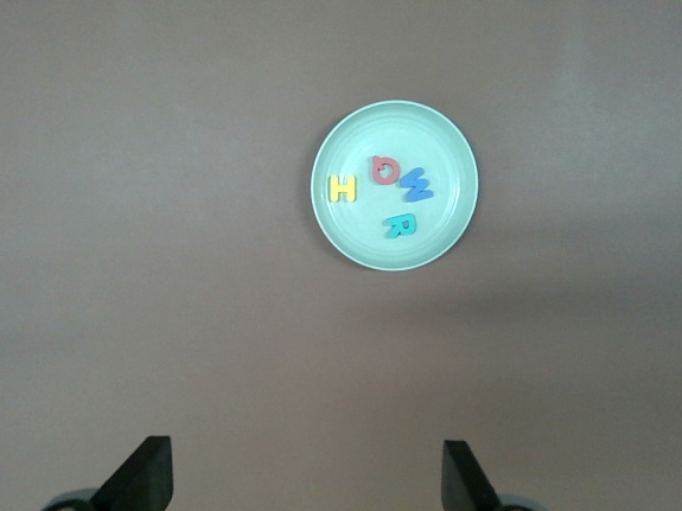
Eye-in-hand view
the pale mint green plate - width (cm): 19.9
